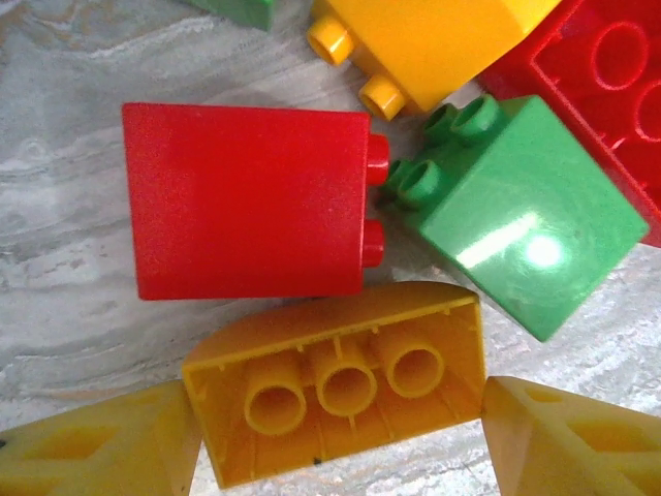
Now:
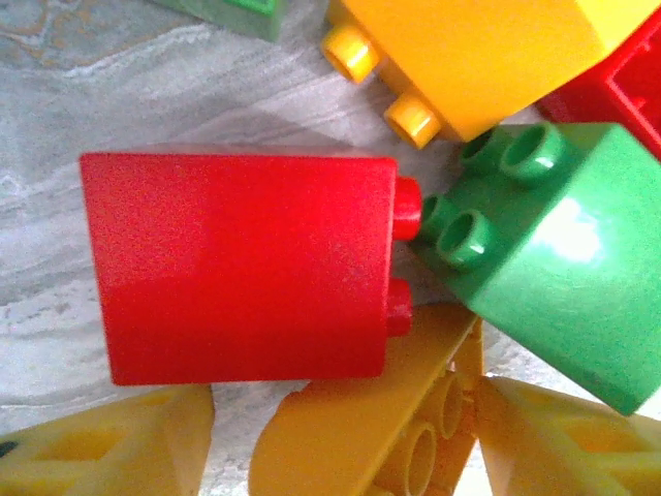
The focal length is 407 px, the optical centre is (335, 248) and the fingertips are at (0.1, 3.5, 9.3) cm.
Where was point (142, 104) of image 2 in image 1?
[154, 83]
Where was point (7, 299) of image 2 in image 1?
[27, 254]
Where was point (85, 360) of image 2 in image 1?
[95, 312]
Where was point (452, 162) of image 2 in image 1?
[416, 137]
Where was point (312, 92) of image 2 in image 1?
[298, 75]
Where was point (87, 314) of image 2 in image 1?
[99, 269]
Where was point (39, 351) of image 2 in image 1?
[54, 304]
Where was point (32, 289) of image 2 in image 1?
[50, 246]
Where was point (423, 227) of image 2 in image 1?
[390, 181]
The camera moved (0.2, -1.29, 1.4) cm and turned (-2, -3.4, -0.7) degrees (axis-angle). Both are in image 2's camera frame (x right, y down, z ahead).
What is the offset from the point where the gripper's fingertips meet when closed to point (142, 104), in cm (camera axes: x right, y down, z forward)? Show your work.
Same point in image 1: (154, 83)
Lens distortion: small
With the camera's turn undone = (154, 83) rotated by (2, 3.4, 0.7) degrees = (182, 68)
Disparity in x = 182 - 142 = 40 px
Pixels from centre = 182 - 335 = -153 px
Depth = (focal length × move right - pixels from centre × move ahead) / disparity = (407 × 0.2 - (-153) × 1.4) / 40 = (81.4 - (-214.2)) / 40 = 295.6 / 40 = 7.4 cm
Right of the camera = (x - centre x) × depth / focal length = (142 - 335) × 7.4 / 407 = -3.5 cm
Down from the camera = (y - centre y) × depth / focal length = (104 - 248) × 7.4 / 407 = -2.6 cm
Offset = (right, down, depth) - fingertips = (-3.5, -2.6, 7.4) - (0.1, 3.5, 9.3) = (-3.6, -6.1, -1.9) cm
Between the fingers? no
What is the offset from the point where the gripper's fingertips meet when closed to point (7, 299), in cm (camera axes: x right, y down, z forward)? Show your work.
Same point in image 1: (27, 254)
Lens distortion: small
With the camera's turn undone = (27, 254) rotated by (2, 3.4, 0.7) degrees = (63, 236)
Disparity in y = 236 - 299 = -63 px
Pixels from centre = 236 - 248 = -12 px
Depth = (focal length × move down - pixels from centre × move ahead) / disparity = (407 × (-1.29) - (-12) × 1.4) / (-63) = (-525.03 - (-16.8)) / (-63) = -508.23 / (-63) = 8.1 cm
Right of the camera = (x - centre x) × depth / focal length = (7 - 335) × 8.1 / 407 = -6.5 cm
Down from the camera = (y - centre y) × depth / focal length = (299 - 248) × 8.1 / 407 = 1.0 cm
Offset = (right, down, depth) - fingertips = (-6.5, 1.0, 8.1) - (0.1, 3.5, 9.3) = (-6.6, -2.5, -1.2) cm
Between the fingers? no
